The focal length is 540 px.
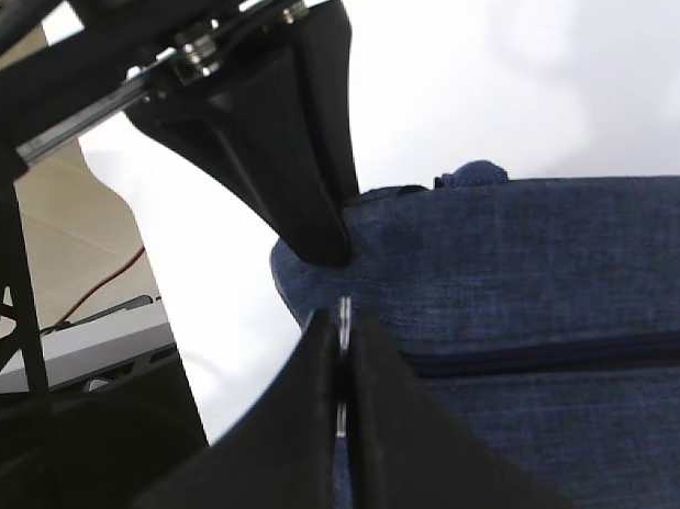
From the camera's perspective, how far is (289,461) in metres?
0.07

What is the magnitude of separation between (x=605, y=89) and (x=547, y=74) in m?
0.04

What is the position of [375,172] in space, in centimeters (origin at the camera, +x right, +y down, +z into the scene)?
(2.6, -6.1, 39.8)

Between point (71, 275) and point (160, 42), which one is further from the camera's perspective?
point (71, 275)

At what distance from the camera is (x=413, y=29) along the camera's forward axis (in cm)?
40.8

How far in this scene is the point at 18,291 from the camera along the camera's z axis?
1.799ft

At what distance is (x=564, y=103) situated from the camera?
1.237ft

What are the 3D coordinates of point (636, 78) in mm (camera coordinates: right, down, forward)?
(205, -122, 369)

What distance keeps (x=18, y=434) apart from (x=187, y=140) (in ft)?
2.09

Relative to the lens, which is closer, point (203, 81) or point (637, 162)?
point (203, 81)

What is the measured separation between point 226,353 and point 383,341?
1.062 feet

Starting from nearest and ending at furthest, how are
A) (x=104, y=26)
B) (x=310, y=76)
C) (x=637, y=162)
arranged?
1. (x=104, y=26)
2. (x=310, y=76)
3. (x=637, y=162)

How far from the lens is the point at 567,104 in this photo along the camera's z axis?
1.235ft

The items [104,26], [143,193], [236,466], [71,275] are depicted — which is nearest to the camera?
[236,466]

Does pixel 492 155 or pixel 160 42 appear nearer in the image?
pixel 160 42

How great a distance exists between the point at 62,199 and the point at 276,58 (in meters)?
1.97

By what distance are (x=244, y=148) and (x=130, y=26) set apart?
0.04 meters

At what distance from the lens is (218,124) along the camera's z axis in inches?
5.38

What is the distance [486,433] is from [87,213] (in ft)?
6.28

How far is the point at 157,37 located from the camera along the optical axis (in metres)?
0.12

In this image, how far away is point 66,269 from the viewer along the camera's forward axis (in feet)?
6.01

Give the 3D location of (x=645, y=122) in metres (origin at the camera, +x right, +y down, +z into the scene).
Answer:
(0.208, -0.090, 0.364)

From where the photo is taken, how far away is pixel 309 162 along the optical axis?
0.498 ft
